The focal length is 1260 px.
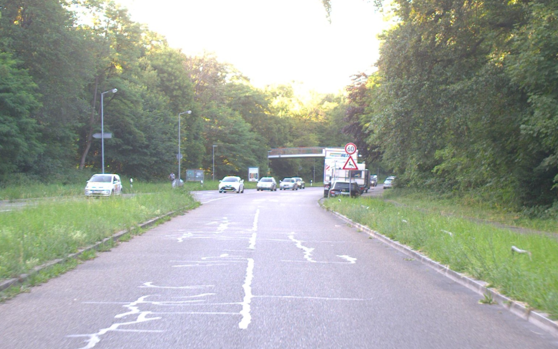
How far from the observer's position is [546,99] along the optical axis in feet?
115

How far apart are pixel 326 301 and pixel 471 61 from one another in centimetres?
2741

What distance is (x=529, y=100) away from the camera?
39.5 m

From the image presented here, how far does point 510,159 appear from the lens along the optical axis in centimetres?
4711

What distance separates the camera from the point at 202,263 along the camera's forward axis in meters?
21.1

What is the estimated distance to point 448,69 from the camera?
41504 mm

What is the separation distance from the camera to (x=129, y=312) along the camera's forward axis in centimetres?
1355

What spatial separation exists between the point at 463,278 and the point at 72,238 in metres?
6.98

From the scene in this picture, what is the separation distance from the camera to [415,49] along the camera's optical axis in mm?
42082

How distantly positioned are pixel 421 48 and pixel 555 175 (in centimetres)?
609

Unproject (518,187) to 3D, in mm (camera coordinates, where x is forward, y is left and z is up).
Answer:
(44769, -8497, -468)

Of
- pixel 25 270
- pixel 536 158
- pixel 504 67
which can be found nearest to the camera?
pixel 25 270

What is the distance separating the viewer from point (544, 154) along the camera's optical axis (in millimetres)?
42644

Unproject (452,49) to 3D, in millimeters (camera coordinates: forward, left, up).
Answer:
(46711, -6401, 4581)

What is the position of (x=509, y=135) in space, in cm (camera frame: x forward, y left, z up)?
(4815, -877, 147)

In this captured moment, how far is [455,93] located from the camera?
41.2 metres

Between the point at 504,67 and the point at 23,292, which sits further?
the point at 504,67

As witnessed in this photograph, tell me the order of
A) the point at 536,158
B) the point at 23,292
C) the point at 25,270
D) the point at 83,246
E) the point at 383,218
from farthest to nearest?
1. the point at 536,158
2. the point at 383,218
3. the point at 83,246
4. the point at 25,270
5. the point at 23,292

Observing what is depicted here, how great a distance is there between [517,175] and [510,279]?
111ft

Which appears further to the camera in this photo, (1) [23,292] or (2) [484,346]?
(1) [23,292]

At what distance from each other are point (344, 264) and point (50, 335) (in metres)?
10.4

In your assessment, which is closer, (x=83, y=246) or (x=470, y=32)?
(x=83, y=246)

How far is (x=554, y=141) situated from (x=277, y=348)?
3001 centimetres
